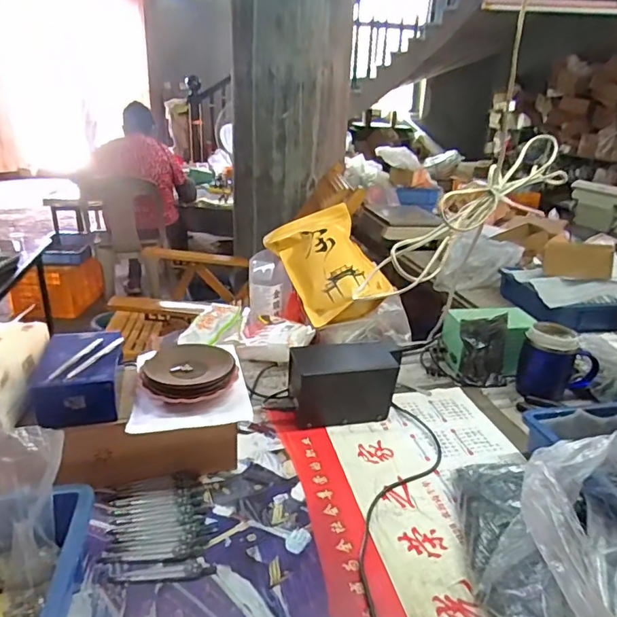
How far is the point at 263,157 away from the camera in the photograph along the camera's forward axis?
180.9 cm

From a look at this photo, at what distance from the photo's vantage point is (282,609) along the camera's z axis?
48.8 centimetres

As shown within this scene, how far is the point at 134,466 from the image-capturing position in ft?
2.066

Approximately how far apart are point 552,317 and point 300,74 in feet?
3.816

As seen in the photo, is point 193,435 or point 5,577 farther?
point 193,435

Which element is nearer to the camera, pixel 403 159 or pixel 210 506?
pixel 210 506

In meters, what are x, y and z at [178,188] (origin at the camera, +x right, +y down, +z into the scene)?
(-0.687, -0.634, 2.557)

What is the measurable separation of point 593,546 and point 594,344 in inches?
17.09

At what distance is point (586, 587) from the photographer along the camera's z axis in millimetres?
423

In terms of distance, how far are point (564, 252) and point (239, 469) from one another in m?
0.951

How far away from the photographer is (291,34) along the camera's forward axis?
1.605 metres

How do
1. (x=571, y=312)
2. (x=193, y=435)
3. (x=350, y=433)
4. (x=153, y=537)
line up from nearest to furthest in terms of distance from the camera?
(x=153, y=537)
(x=193, y=435)
(x=350, y=433)
(x=571, y=312)

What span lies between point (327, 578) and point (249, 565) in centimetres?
8.7

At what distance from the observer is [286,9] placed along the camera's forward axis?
61.83 inches

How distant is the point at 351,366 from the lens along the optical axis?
2.487 feet

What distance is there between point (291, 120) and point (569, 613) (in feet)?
5.350

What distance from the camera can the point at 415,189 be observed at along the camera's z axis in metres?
2.133

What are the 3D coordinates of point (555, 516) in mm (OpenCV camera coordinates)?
(239, 202, 469)

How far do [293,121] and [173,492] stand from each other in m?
1.439

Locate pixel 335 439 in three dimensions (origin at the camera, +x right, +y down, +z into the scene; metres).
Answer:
(0.041, 0.201, 0.739)

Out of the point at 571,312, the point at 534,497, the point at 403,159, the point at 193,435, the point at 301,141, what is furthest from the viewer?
the point at 403,159

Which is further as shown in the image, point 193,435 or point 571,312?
point 571,312

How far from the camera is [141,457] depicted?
62.9 cm
